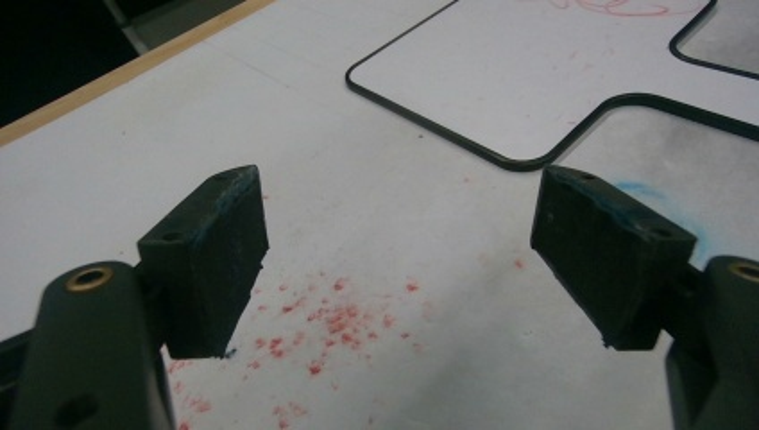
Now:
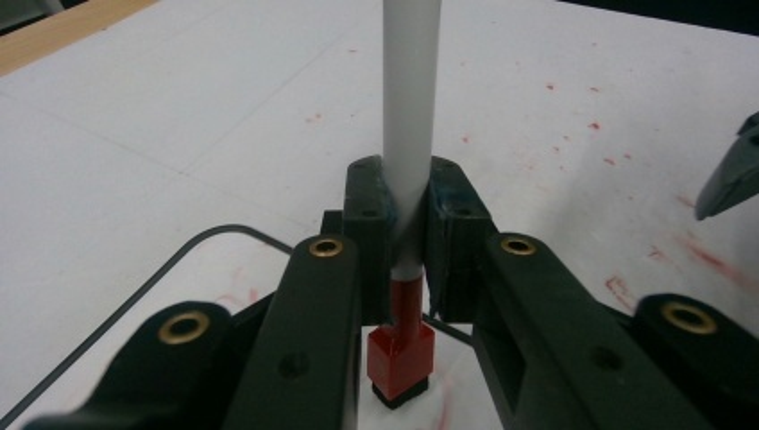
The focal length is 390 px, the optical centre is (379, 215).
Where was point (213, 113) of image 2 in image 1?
out of view
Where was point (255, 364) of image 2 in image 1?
on the gripper
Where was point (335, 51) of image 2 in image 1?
out of view
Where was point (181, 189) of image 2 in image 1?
out of view
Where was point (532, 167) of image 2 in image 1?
out of view
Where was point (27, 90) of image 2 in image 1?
out of view
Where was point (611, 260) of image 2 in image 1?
out of view
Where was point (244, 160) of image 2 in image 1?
out of view
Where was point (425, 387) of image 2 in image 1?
out of view
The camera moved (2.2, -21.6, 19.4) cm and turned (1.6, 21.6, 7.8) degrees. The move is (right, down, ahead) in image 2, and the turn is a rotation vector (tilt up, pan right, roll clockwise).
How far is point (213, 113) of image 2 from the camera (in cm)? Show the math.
In image 1: out of view, so can't triangulate
Depth by eye ≈ 21.4 cm
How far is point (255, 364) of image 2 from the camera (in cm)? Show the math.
In image 1: it moves with the camera, so can't triangulate
Depth by eye ≈ 4.0 cm
